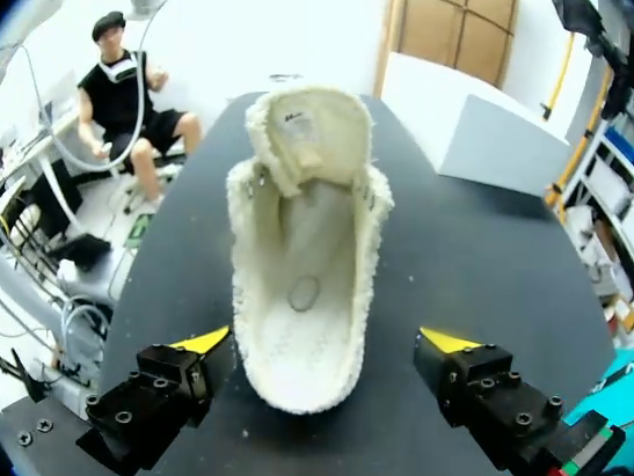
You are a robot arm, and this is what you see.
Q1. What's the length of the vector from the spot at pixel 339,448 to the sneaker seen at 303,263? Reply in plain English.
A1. In the real scene, the spot at pixel 339,448 and the sneaker seen at 303,263 are separated by 6 inches, point to point.

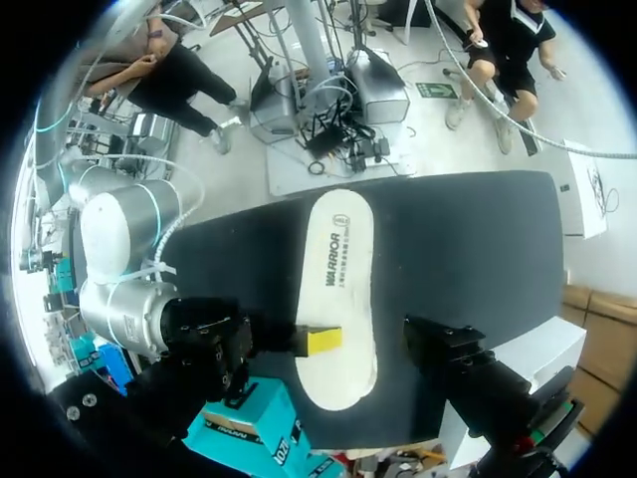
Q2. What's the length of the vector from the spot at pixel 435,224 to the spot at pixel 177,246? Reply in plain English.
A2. In the real scene, the spot at pixel 435,224 and the spot at pixel 177,246 are separated by 25 inches, point to point.

